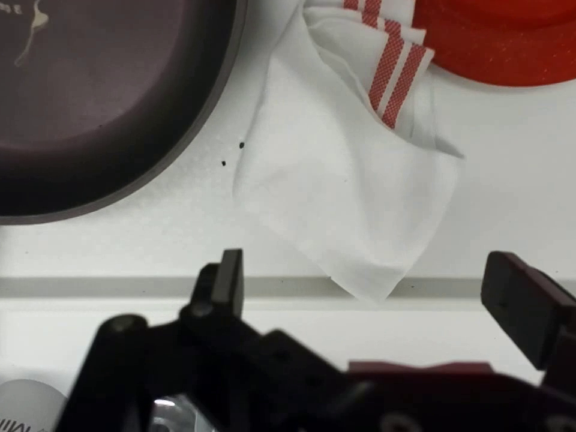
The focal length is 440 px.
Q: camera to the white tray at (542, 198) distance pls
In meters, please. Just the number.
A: 0.356
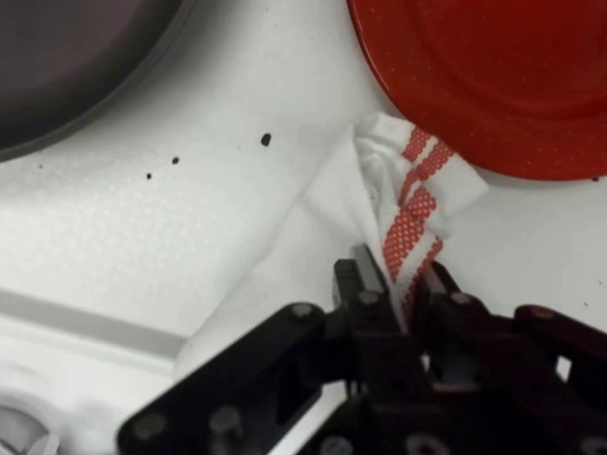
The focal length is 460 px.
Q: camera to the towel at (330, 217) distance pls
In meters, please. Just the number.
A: 0.184
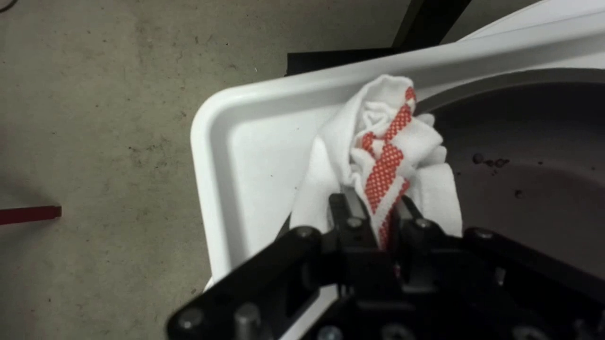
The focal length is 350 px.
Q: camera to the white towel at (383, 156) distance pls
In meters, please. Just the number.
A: 0.156
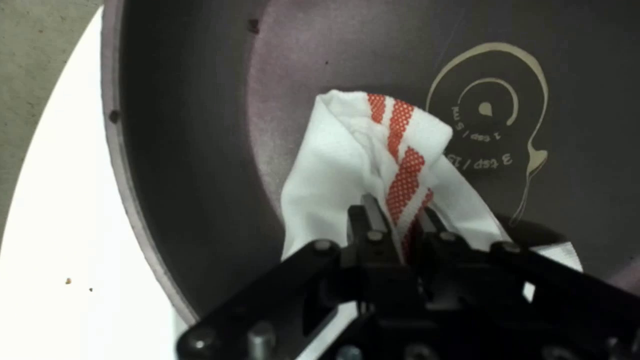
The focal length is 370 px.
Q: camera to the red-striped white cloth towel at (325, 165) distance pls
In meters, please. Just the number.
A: 0.166
